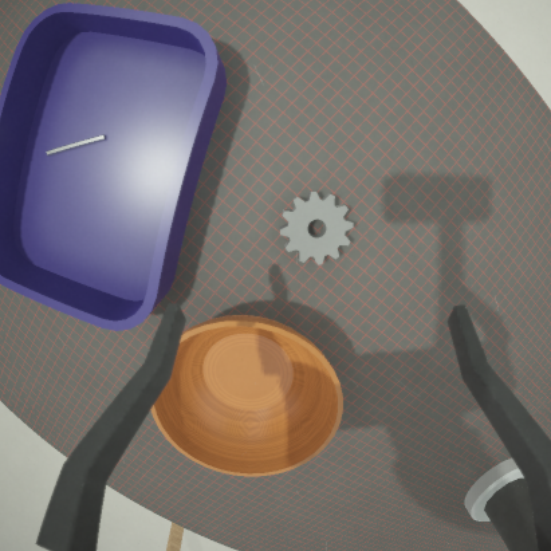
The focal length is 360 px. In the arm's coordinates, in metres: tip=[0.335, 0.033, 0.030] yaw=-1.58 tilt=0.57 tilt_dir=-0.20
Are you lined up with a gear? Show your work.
Gear: at (317, 241)
Spot straight below the gripper: (297, 256)
Offset right in the picture ≈ 0.011 m
Offset up in the picture ≈ 0.011 m
Picture right, in the arm's axes = (cos(yaw), sin(yaw)) = (cos(-1.58), sin(-1.58)) = (-0.009, -1.000)
Picture up, in the arm's axes = (-sin(yaw), cos(yaw)) = (1.000, -0.009)
Move = offset right × picture right + offset up × picture up = 0.011 × (-0.009, -1.000) + 0.011 × (1.000, -0.009) = (0.011, -0.011) m
Goal = tip + move = (0.335, 0.033) + (0.011, -0.011) = (0.346, 0.022) m
Length of the move = √(0.011² + (-0.011)²) = 0.016 m
Lined up (within 0.02 m)? 0.016 < 0.02, so yes
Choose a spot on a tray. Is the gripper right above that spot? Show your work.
Tray: at (107, 188)
Spot straight below the gripper: (297, 256)
Offset right in the picture ≈ -0.121 m
Offset up in the picture ≈ 0.045 m
Picture right, in the arm's axes = (cos(yaw), sin(yaw)) = (cos(-1.58), sin(-1.58)) = (-0.009, -1.000)
Picture up, in the arm's axes = (-sin(yaw), cos(yaw)) = (1.000, -0.009)
Move = offset right × picture right + offset up × picture up = -0.121 × (-0.009, -1.000) + 0.045 × (1.000, -0.009) = (0.046, 0.121) m
Goal = tip + move = (0.335, 0.033) + (0.046, 0.121) = (0.381, 0.154) m
Length of the move = √(0.046² + 0.121²) = 0.129 m
Lined up (within 0.02 m)? 0.129 ≥ 0.02, so no
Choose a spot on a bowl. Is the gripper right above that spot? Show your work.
Bowl: at (248, 397)
Spot straight below the gripper: (297, 256)
Offset right in the picture ≈ -0.035 m
Offset up in the picture ≈ -0.100 m
Picture right, in the arm's axes = (cos(yaw), sin(yaw)) = (cos(-1.58), sin(-1.58)) = (-0.009, -1.000)
Picture up, in the arm's axes = (-sin(yaw), cos(yaw)) = (1.000, -0.009)
Move = offset right × picture right + offset up × picture up = -0.035 × (-0.009, -1.000) + (-0.100) × (1.000, -0.009) = (-0.100, 0.036) m
Goal = tip + move = (0.335, 0.033) + (-0.100, 0.036) = (0.235, 0.069) m
Length of the move = √((-0.100)² + 0.036²) = 0.106 m
Lined up (within 0.02 m)? 0.106 ≥ 0.02, so no
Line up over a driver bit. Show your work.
Driver bit: at (77, 145)
Spot straight below the gripper: (297, 256)
Offset right in the picture ≈ -0.144 m
Offset up in the picture ≈ 0.074 m
Picture right, in the arm's axes = (cos(yaw), sin(yaw)) = (cos(-1.58), sin(-1.58)) = (-0.009, -1.000)
Picture up, in the arm's axes = (-sin(yaw), cos(yaw)) = (1.000, -0.009)
Move = offset right × picture right + offset up × picture up = -0.144 × (-0.009, -1.000) + 0.074 × (1.000, -0.009) = (0.075, 0.143) m
Goal = tip + move = (0.335, 0.033) + (0.075, 0.143) = (0.410, 0.176) m
Length of the move = √(0.075² + 0.143²) = 0.161 m
Already lined up (within 0.02 m)? 0.161 ≥ 0.02, so no
